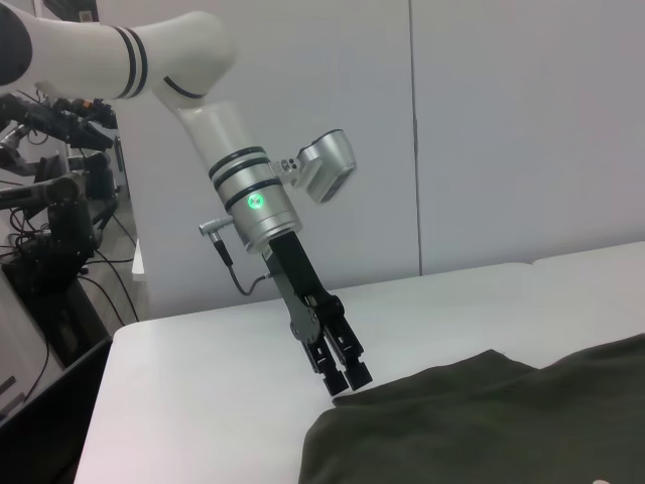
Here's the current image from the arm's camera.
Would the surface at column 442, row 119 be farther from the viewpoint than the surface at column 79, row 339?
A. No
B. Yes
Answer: A
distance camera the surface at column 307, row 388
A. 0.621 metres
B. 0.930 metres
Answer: A
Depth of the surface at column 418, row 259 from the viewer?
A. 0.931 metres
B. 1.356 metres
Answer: A
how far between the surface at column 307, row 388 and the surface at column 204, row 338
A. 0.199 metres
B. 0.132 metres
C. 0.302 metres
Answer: A
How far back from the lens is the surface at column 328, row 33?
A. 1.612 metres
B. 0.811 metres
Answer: B
